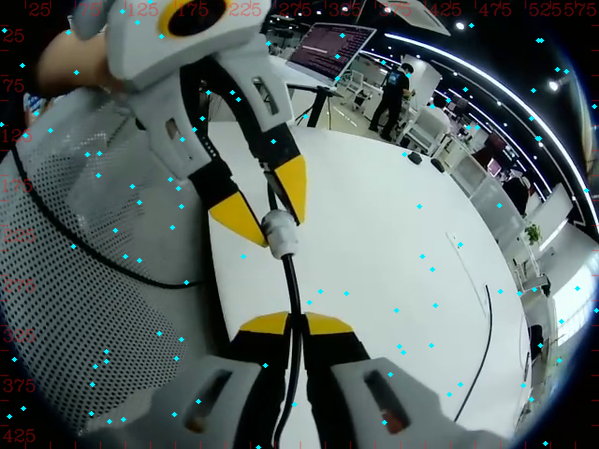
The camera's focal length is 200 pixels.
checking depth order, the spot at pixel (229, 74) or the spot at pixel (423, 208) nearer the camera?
the spot at pixel (229, 74)
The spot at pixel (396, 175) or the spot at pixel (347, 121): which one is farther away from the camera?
the spot at pixel (347, 121)
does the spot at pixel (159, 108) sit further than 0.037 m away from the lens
yes
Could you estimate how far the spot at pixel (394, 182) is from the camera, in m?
approx. 0.517 m
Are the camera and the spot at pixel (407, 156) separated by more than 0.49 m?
yes
